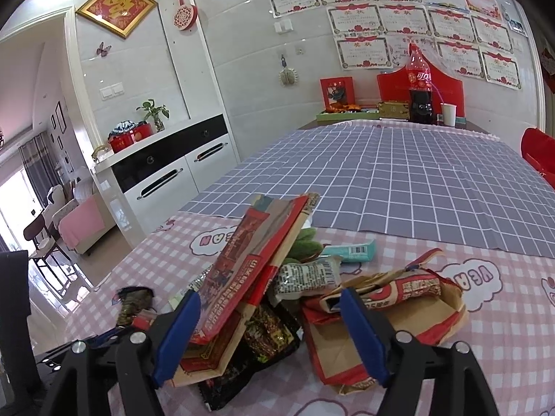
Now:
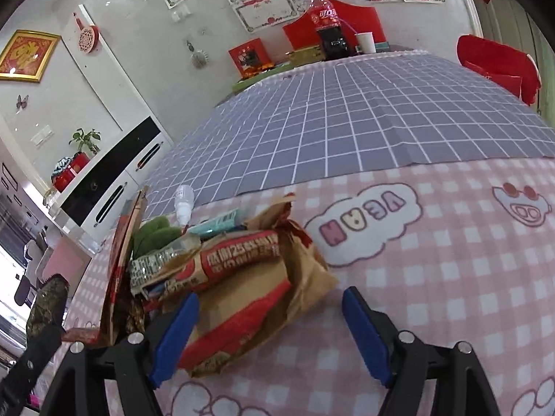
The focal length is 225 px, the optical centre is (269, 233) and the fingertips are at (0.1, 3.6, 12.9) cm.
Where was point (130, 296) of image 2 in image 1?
[269, 300]
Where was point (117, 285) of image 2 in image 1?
[267, 286]
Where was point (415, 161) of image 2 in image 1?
[499, 247]
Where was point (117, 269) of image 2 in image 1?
[268, 268]
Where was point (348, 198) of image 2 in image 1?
[457, 264]
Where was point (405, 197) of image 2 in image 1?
[493, 273]
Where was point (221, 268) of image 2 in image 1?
[408, 297]
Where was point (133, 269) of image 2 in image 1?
[284, 273]
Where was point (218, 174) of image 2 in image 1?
[331, 202]
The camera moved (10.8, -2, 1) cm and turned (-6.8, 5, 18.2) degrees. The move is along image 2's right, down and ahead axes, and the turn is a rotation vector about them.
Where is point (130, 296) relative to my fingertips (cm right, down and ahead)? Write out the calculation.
Same point in image 1: (269, 300)
Lens distortion: too large to triangulate
Depth ≈ 15.3 cm
Right of the camera ≈ -11.3 cm
Down from the camera ≈ 5.1 cm
Offset = (right, down, depth) − fingertips = (-11.3, 5.1, 15.3) − (0.1, 3.6, 12.9) = (-11.4, 1.5, 2.4) cm
Is that point where the fingertips would close? no
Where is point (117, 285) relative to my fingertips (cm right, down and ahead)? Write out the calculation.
Same point in image 1: (267, 286)
Lens distortion: too large to triangulate
Depth ≈ 13.8 cm
Right of the camera ≈ -11.4 cm
Down from the camera ≈ 3.9 cm
Offset = (right, down, depth) − fingertips = (-11.4, 3.9, 13.8) − (0.1, 3.6, 12.9) = (-11.5, 0.3, 0.9) cm
Is that point where the fingertips would close? no
